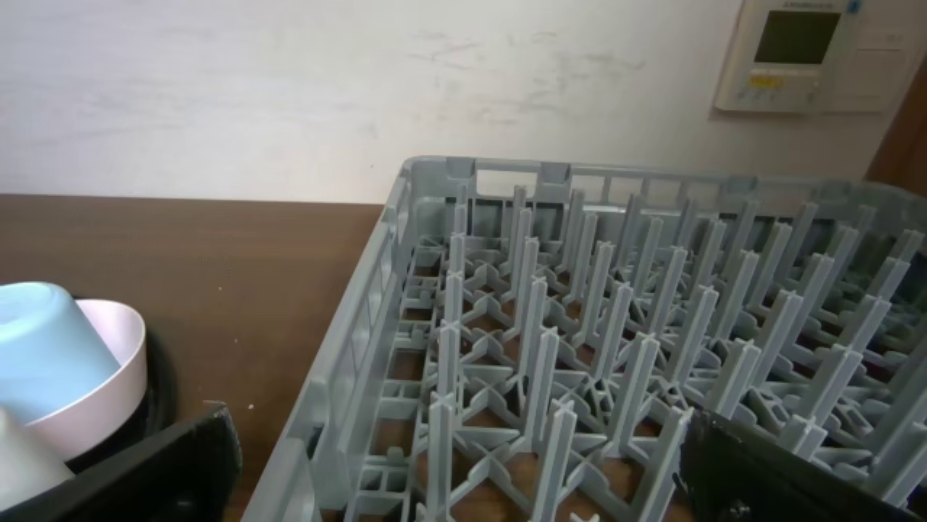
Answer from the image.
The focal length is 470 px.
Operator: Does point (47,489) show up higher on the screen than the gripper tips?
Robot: No
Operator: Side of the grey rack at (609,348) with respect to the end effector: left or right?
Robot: Right
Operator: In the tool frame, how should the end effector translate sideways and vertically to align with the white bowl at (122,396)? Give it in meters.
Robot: 0.213 meters left, then 0.128 meters down
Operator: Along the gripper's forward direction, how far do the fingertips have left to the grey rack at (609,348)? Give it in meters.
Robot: 0.191 meters
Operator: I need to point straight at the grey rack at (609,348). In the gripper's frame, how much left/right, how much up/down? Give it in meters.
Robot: 0.099 meters right, then 0.114 meters down
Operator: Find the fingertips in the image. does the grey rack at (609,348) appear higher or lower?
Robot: Higher
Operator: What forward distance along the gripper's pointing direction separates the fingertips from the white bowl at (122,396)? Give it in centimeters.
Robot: 15.7 centimeters
